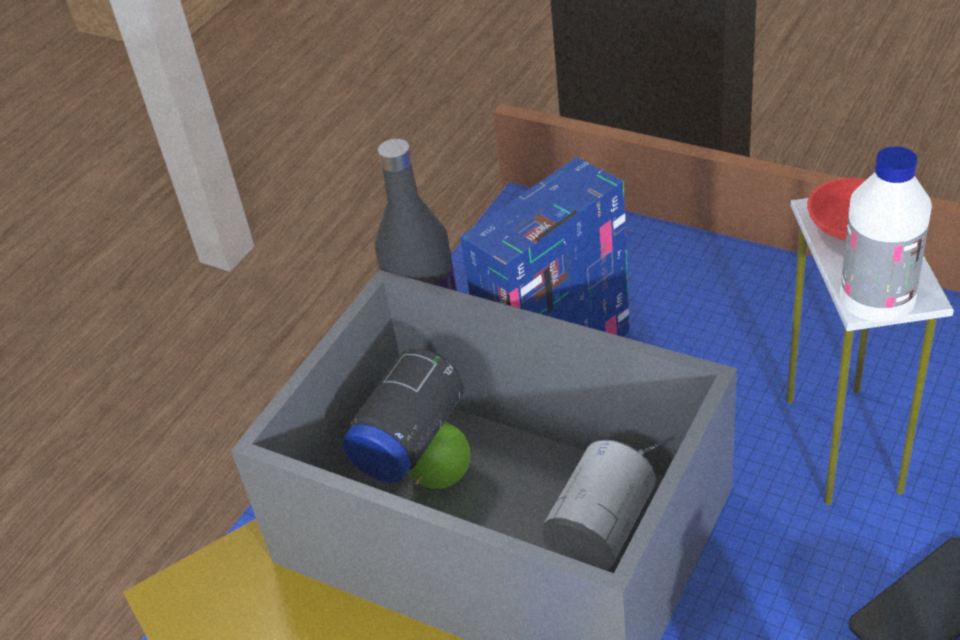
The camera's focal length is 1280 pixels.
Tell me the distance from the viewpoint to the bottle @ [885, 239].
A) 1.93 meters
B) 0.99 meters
B) 0.99 meters
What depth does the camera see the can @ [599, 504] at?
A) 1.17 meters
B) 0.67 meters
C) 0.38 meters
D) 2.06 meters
A) 1.17 meters
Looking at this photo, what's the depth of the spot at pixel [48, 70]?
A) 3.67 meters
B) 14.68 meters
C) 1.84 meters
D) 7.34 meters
A) 3.67 meters
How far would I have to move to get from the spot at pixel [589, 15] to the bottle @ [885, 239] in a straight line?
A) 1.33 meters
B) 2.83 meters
A) 1.33 meters
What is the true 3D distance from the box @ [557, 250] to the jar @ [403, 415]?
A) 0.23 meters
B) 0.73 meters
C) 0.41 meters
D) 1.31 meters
A) 0.23 meters
